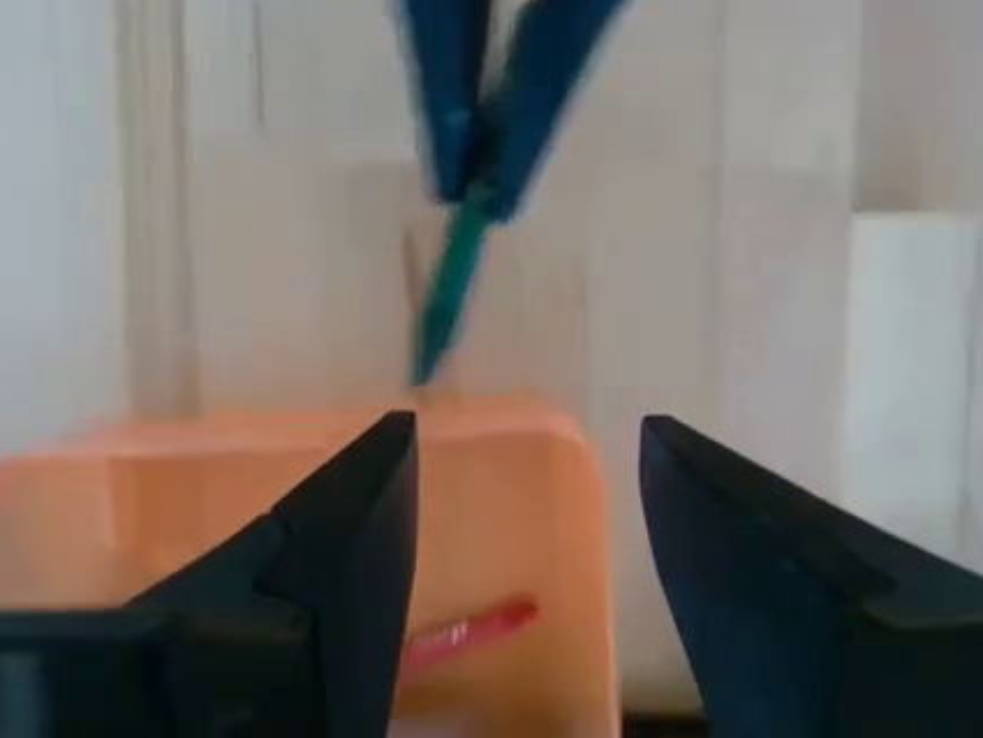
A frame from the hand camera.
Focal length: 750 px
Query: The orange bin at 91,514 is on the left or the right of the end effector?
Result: Left
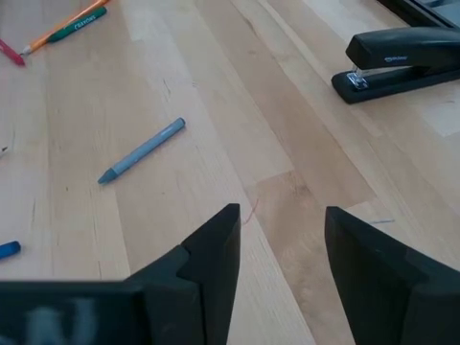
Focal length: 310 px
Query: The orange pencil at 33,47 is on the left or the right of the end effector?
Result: Left
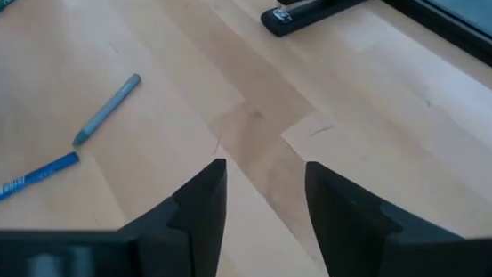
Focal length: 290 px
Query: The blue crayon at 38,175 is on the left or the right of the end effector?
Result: Left
